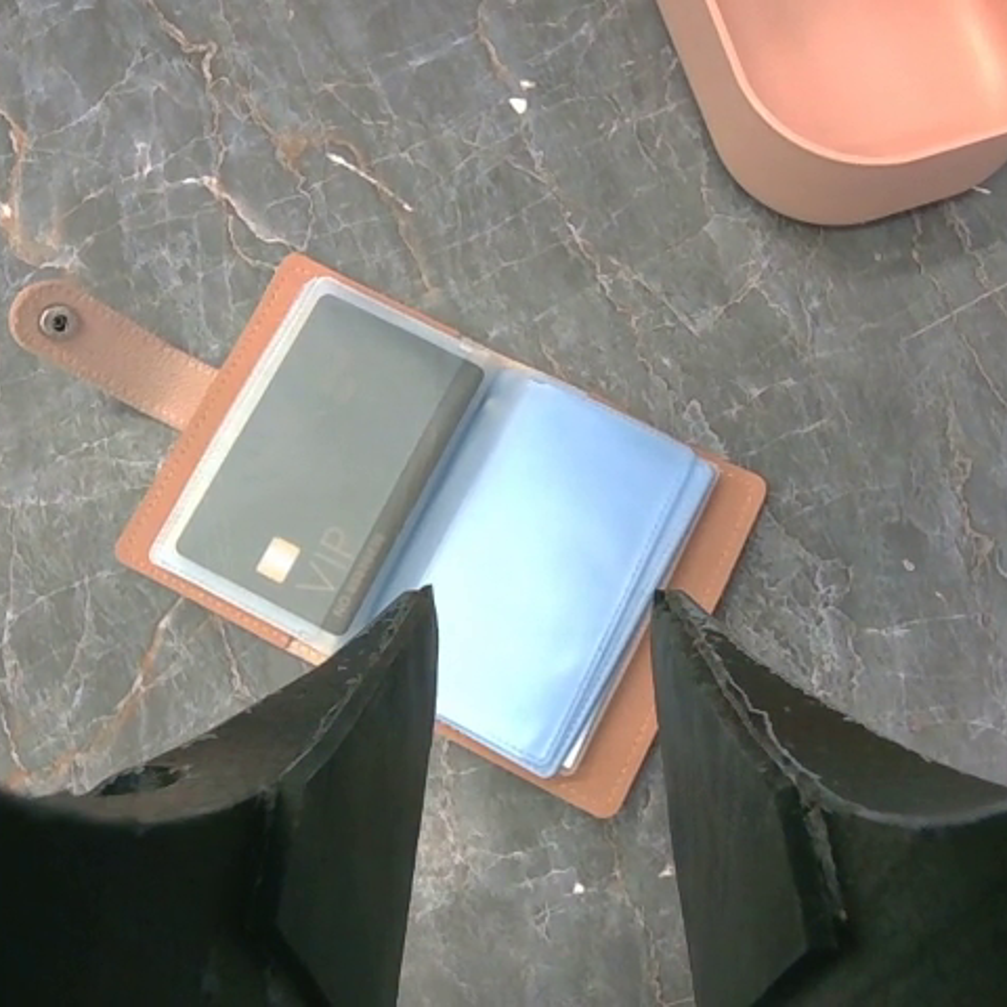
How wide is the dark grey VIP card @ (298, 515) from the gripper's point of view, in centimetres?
About 5.4 cm.
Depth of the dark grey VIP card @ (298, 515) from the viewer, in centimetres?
About 25.1 cm.
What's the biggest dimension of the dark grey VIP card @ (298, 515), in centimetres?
About 8.5 cm.
